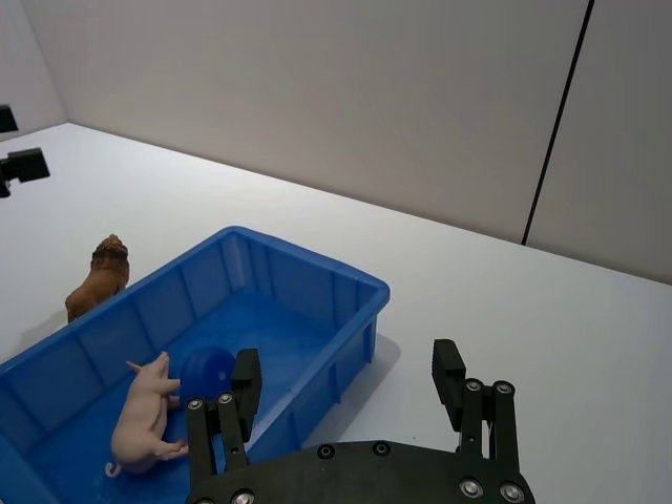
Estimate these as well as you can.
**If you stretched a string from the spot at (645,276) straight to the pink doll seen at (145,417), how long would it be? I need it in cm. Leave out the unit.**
49.6

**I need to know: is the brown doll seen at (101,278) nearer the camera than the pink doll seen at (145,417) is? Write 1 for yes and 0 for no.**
0

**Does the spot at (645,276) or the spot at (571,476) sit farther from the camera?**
spot at (645,276)

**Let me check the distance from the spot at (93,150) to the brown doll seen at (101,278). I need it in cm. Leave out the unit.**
48.2

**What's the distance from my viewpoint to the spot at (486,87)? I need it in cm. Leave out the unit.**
43.1

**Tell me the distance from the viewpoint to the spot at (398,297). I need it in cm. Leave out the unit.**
41.7

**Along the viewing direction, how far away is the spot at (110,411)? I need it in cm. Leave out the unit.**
31.5

